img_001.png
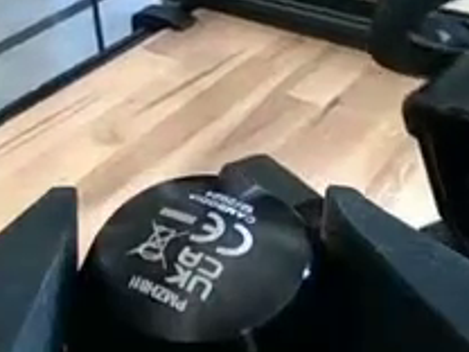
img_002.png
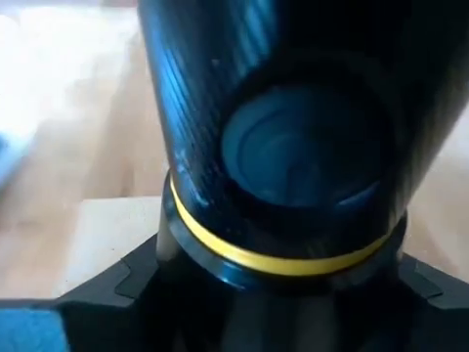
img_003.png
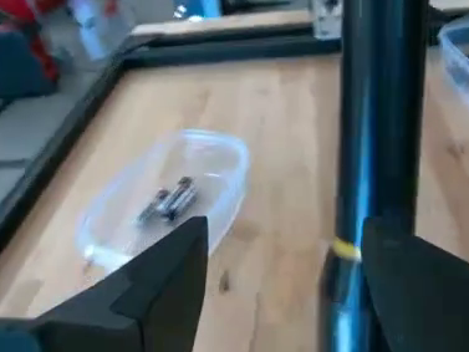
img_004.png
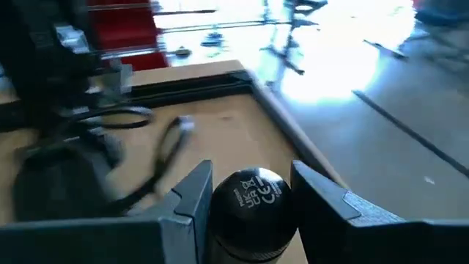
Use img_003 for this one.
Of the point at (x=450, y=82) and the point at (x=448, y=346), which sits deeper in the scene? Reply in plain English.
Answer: It would be the point at (x=450, y=82).
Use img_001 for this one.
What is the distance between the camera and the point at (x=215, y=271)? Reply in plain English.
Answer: About 91 millimetres from the camera.
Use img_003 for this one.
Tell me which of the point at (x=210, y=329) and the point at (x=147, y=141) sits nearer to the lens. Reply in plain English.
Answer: The point at (x=210, y=329), I think.
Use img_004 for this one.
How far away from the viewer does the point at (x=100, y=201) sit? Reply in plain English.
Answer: The camera is 150 millimetres from the point at (x=100, y=201).
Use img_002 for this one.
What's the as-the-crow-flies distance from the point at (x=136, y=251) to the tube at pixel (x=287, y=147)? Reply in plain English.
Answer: It's about 50 millimetres.
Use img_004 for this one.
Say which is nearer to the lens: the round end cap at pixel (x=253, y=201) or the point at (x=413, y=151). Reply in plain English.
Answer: Looks like the round end cap at pixel (x=253, y=201).
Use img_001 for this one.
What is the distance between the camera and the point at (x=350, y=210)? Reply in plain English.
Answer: 99 millimetres, roughly.
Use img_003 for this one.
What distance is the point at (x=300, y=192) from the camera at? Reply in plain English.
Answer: The depth is 374 millimetres.
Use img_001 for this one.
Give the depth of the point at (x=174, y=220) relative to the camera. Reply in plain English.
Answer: Approximately 97 millimetres.
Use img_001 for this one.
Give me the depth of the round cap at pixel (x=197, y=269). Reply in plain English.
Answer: It's 91 millimetres away.
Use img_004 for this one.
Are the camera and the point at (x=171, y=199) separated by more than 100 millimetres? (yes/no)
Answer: No
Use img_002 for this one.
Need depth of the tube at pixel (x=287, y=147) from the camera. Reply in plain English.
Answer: Roughly 48 millimetres.
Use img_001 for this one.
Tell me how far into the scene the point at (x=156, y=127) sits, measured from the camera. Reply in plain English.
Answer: Maybe 532 millimetres.
